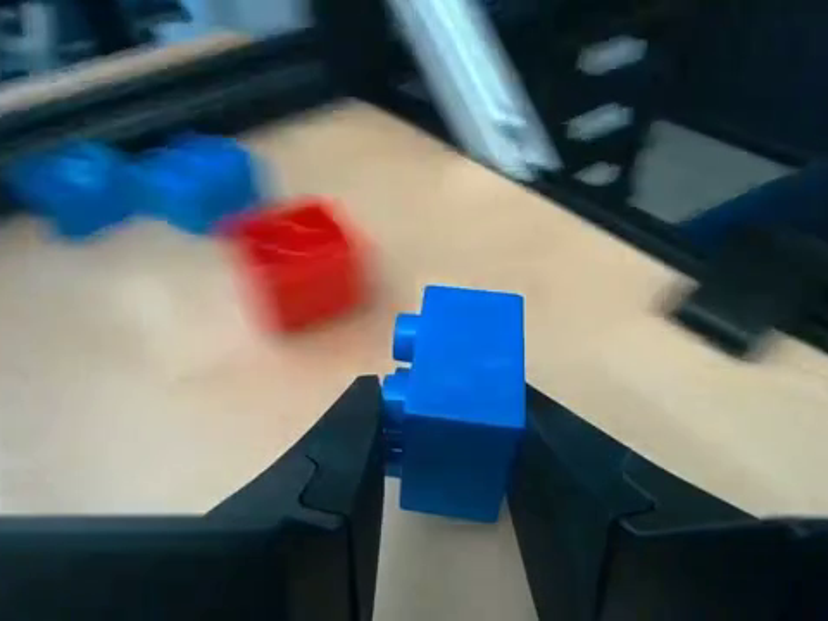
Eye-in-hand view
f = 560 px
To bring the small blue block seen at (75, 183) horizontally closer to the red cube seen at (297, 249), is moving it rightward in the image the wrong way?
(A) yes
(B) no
B
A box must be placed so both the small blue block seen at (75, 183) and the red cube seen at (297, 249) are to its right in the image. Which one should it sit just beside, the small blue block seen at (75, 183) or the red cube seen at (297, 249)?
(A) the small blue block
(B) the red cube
A
